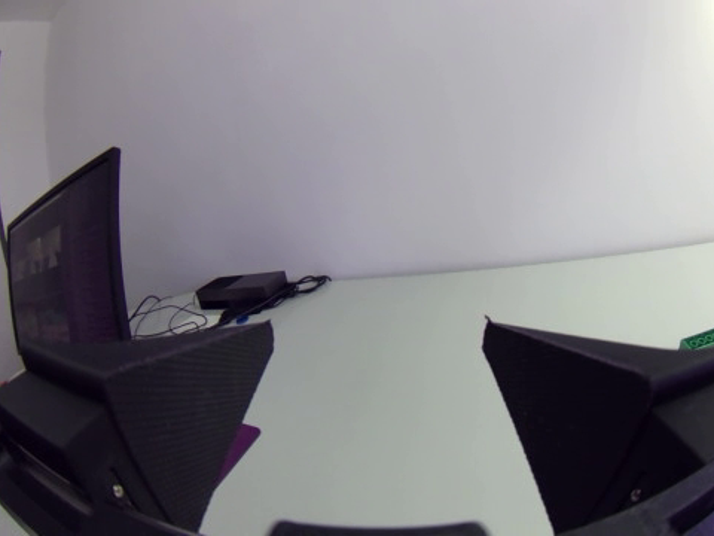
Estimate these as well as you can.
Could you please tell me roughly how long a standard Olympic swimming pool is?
An Olympic swimming pool is 50 metres long.
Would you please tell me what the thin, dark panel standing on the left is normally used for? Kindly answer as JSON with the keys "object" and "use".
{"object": "screen", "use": "displaying images and text"}
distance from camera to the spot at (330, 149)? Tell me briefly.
Maybe 31.0 inches.
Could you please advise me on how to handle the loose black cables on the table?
Lift gently; avoid tugging or snagging.
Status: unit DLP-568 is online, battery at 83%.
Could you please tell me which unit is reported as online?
DLP-568
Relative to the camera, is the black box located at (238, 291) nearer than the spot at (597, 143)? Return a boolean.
False
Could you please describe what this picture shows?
A black two-fingered gripper is open over a pale tabletop against a plain white wall, with a dark screen, a black box and some cables on the left and part of a green object at the right edge.
